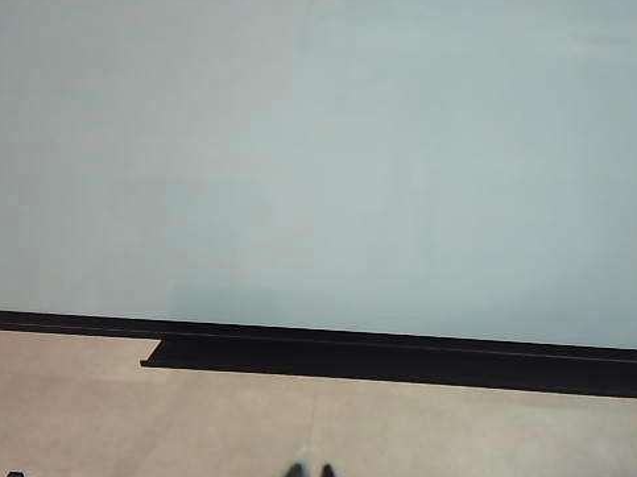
Distance of the point at (48, 86) from the lens? Round it.
0.55 m

What depth does the camera see the whiteboard at (356, 128) at? Round it.
0.53 m

Is the point at (376, 111) less than 0.71 m away from where the picture was taken? Return a boolean.
true

